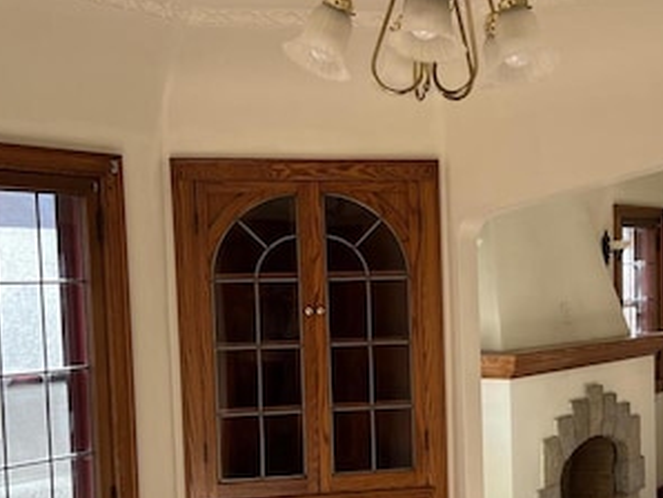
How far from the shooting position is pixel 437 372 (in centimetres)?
452

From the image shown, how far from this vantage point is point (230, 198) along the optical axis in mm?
4477

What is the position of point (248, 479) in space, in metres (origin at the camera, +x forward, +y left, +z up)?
(4.49, 0.34, -0.94)

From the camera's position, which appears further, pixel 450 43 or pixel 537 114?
pixel 537 114

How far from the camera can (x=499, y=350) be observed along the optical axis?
593 cm

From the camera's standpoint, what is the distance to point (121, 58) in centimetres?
420

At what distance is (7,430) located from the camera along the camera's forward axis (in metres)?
3.99

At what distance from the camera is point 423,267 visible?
454cm

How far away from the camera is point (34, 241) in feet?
13.5

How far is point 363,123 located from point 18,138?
1305mm

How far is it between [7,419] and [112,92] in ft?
4.10

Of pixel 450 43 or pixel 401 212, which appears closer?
pixel 450 43

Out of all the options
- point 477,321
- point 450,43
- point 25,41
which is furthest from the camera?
point 477,321

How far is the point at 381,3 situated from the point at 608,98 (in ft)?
3.01

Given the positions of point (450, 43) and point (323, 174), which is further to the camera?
point (323, 174)

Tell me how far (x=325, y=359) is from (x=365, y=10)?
1382 millimetres

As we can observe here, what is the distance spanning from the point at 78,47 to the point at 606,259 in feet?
13.8

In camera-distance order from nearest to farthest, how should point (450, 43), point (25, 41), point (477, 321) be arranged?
point (450, 43), point (25, 41), point (477, 321)

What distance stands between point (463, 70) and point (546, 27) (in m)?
0.45

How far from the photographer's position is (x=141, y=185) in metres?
4.40

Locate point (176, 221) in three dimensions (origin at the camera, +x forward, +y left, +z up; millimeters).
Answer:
(4458, 600, 103)

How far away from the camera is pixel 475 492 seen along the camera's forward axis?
456cm

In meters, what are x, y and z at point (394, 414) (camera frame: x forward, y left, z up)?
(4.56, -0.27, -0.70)
